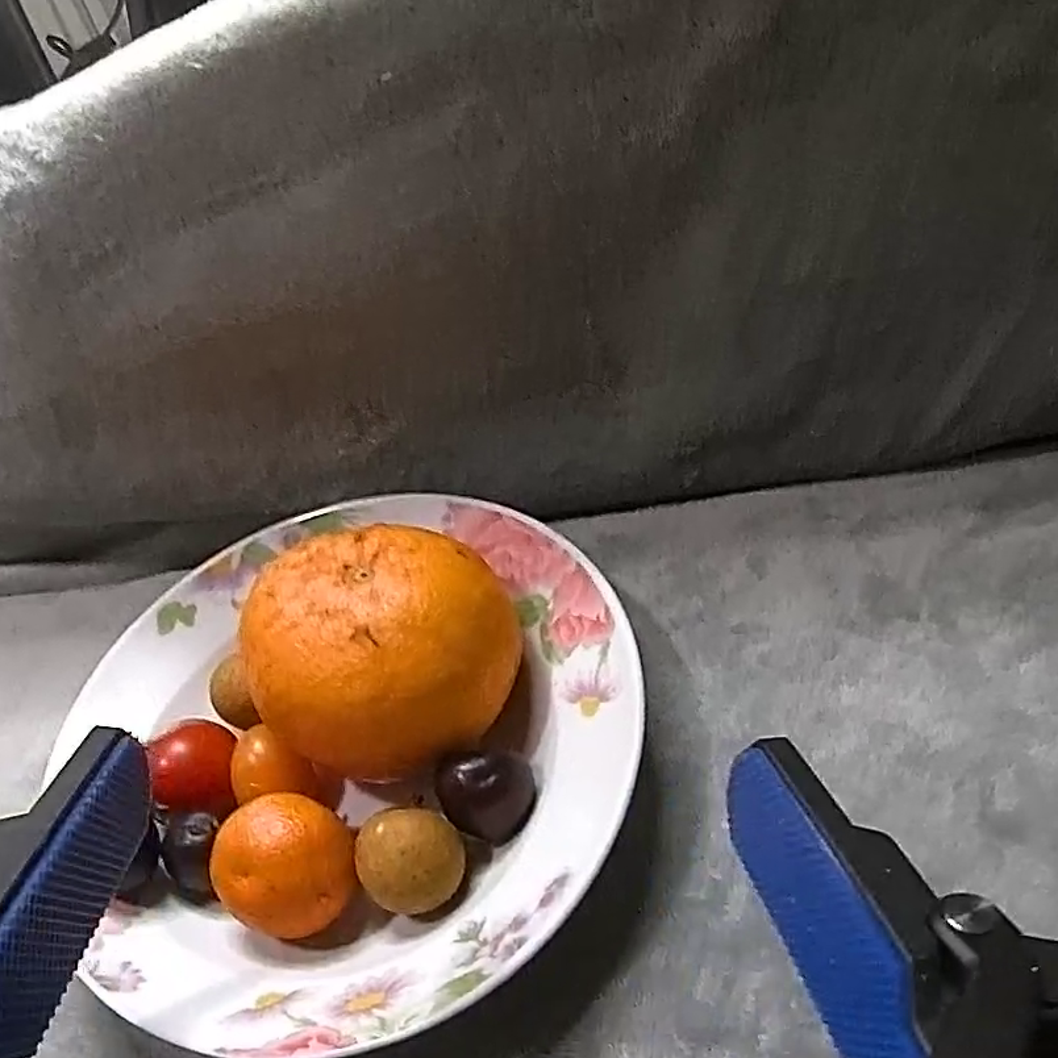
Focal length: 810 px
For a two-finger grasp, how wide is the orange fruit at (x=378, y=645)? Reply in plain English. 2.8 in wide.
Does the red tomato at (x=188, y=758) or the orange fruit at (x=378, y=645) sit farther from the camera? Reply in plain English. The red tomato is the more distant one.
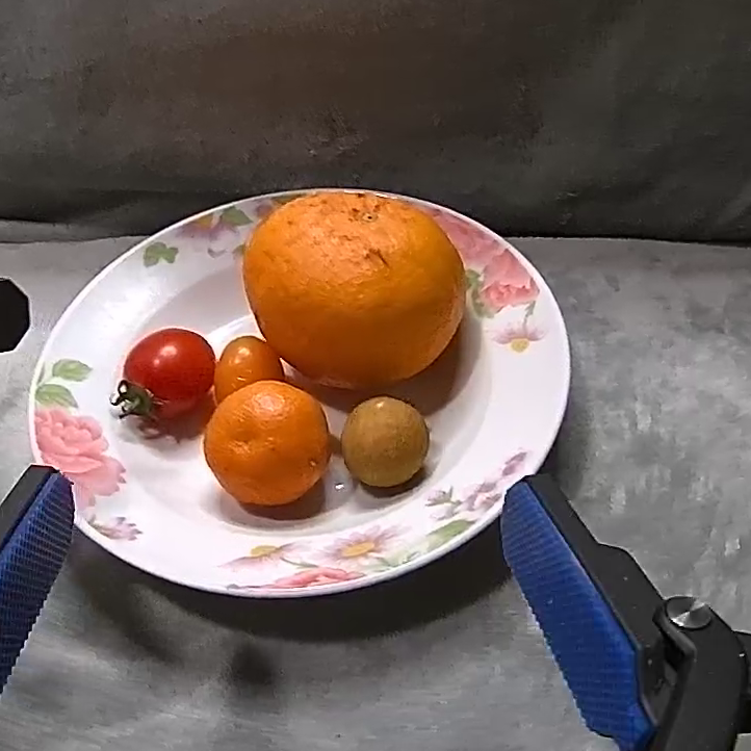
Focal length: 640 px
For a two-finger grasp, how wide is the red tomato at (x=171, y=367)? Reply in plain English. 1.2 in wide.
